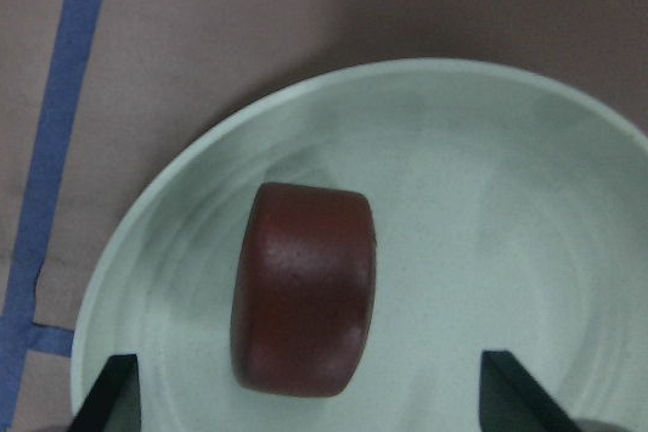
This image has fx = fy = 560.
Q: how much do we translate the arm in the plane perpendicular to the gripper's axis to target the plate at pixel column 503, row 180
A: Jog 6.4 cm to the right and 5.0 cm up.
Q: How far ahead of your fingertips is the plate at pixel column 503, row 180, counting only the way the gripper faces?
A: Around 2.2 cm forward.
